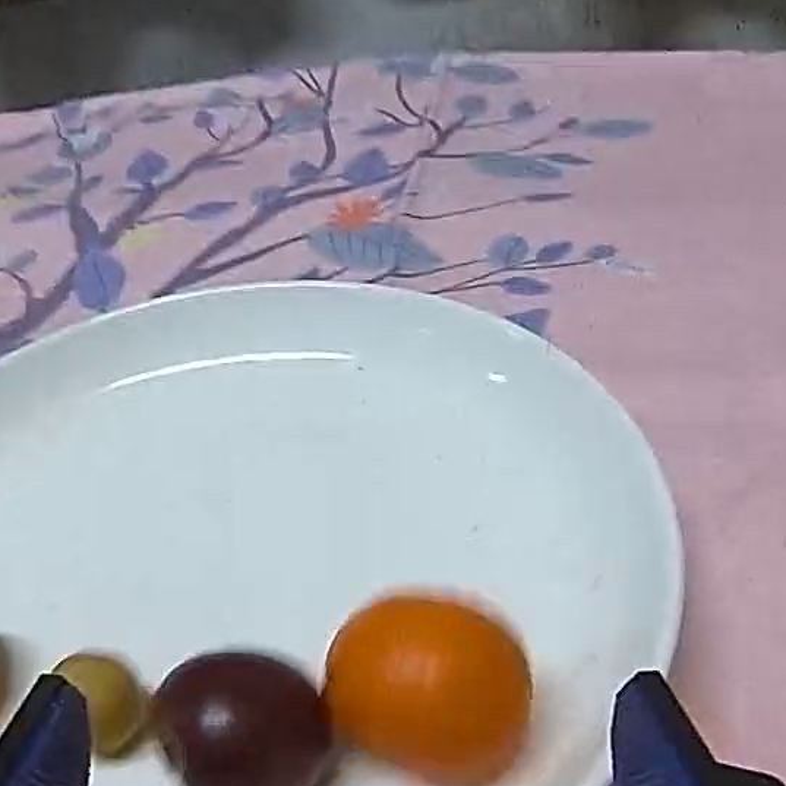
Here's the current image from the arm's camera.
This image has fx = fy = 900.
For the big mandarin at [425, 684], the width is 45 millimeters.
Comparing how far the big mandarin at [425, 684] and the white oval plate are from the camera, the nearer is the big mandarin.
The straight-line distance between the white oval plate at [198, 472] and the big mandarin at [425, 684] is 137 millimeters.
